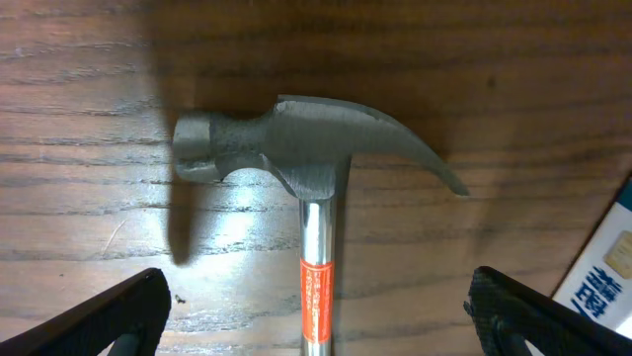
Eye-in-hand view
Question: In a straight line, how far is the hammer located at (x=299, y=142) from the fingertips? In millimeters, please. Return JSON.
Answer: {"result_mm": 48}

